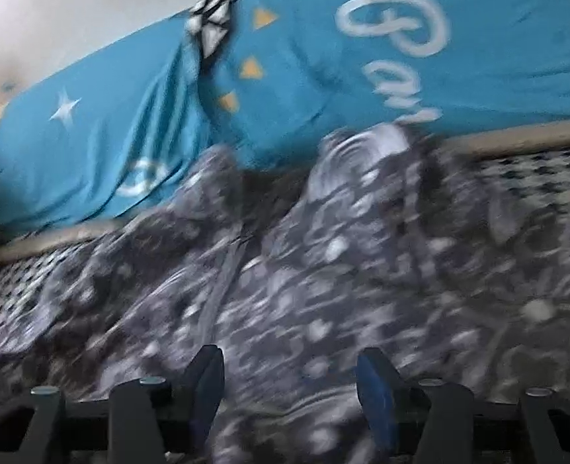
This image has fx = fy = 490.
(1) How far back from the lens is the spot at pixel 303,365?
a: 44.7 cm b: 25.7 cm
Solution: b
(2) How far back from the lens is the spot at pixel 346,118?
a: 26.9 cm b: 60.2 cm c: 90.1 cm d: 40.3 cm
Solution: d
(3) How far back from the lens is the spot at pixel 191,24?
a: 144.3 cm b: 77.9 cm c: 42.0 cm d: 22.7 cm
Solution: c
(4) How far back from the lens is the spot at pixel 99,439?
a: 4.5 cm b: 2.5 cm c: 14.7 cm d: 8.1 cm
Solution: d
